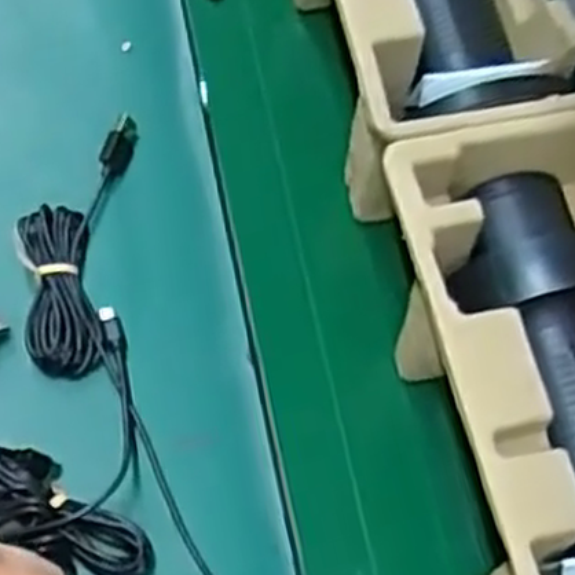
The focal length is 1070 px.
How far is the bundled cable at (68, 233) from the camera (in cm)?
54.4
